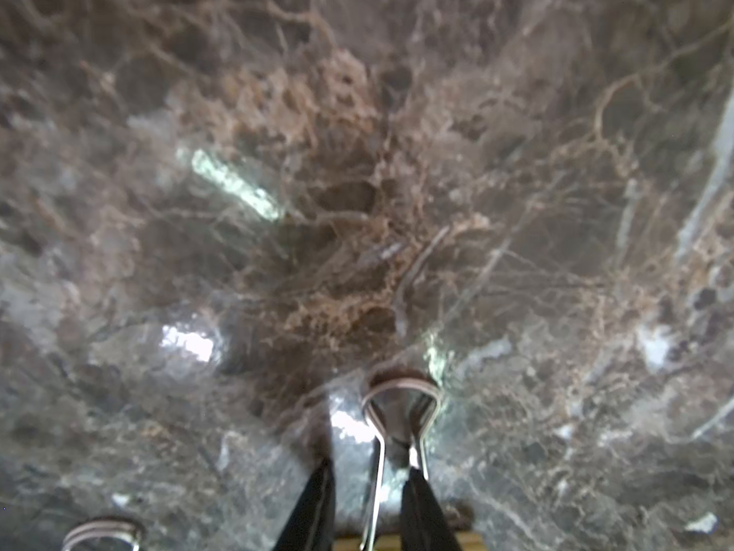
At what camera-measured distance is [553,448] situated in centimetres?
10.0

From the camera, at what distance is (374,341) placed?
0.272 ft

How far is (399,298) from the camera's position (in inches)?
3.13

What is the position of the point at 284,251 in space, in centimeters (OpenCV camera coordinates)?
(-1.7, -0.4, 7.4)

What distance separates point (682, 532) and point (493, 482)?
0.263 feet

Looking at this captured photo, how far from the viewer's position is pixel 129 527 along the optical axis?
0.096 metres

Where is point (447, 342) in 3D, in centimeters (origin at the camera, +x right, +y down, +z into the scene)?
(2.0, 1.5, 8.5)

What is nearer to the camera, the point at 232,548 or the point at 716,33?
the point at 716,33

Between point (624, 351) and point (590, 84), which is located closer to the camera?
point (590, 84)

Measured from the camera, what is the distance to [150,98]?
0.062 metres

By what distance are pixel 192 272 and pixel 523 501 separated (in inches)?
4.46

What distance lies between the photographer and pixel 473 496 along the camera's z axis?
10.4cm

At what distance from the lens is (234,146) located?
0.217 ft

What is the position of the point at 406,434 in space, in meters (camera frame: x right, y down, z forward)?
(0.011, 0.041, 0.094)

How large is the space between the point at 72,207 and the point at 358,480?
0.091m

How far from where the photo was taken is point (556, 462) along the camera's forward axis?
0.102 metres

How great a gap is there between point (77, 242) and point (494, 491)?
0.122 m

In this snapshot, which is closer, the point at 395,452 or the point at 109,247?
the point at 109,247

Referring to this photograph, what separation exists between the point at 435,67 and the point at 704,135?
0.059 m

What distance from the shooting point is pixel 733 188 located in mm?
78

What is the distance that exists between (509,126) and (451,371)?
5.4 cm
